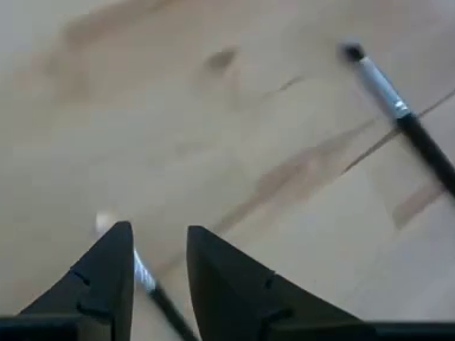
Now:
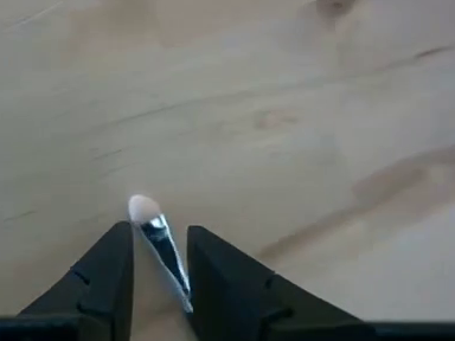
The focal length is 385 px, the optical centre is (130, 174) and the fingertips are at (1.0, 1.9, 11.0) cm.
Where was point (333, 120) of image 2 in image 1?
[230, 139]
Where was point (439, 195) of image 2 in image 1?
[316, 180]
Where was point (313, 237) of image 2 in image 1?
[231, 223]
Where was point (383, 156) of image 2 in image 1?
[270, 159]
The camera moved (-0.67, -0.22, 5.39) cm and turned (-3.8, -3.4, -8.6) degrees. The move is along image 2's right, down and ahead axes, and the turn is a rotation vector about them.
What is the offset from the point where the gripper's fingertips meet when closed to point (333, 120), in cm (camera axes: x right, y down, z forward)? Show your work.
Match in image 1: (230, 139)
Lens distortion: small
With the camera's turn undone = (230, 139) rotated by (3.8, 3.4, 8.6) degrees = (262, 130)
Shift in x = 262 − 333 = -71 px
Pixels from centre = 262 − 130 = 132 px
Depth = (focal length × move right − pixels from centre × move ahead) ÷ shift = (385 × (-0.67) − 132 × 5.39) ÷ (-71) = (-257.95 − 711.48) ÷ (-71) = -969.43 ÷ (-71) = 13.7 cm
Right of the camera = (x − centre x) × depth ÷ focal length = (333 − 130) × 13.7 ÷ 385 = 7.2 cm
Down from the camera = (y − centre y) × depth ÷ focal length = (120 − 174) × 13.7 ÷ 385 = -1.9 cm
Offset = (right, down, depth) − fingertips = (7.2, -1.9, 13.7) − (1.0, 1.9, 11.0) = (6.2, -3.8, 2.7) cm
Between the fingers? no
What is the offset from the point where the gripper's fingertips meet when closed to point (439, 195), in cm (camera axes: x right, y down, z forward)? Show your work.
Match in image 1: (316, 180)
Lens distortion: small
With the camera's turn undone = (316, 180) rotated by (3.8, 3.4, 8.6) degrees = (344, 185)
Shift in x = 344 − 439 = -95 px
Pixels from centre = 344 − 130 = 214 px
Depth = (focal length × move right − pixels from centre × move ahead) ÷ shift = (385 × (-0.67) − 214 × 5.39) ÷ (-95) = (-257.95 − 1153.46) ÷ (-95) = -1411.41 ÷ (-95) = 14.9 cm
Right of the camera = (x − centre x) × depth ÷ focal length = (439 − 130) × 14.9 ÷ 385 = 12.0 cm
Down from the camera = (y − centre y) × depth ÷ focal length = (195 − 174) × 14.9 ÷ 385 = 0.8 cm
Offset = (right, down, depth) − fingertips = (12.0, 0.8, 14.9) − (1.0, 1.9, 11.0) = (11.0, -1.1, 3.9) cm
Between the fingers? no
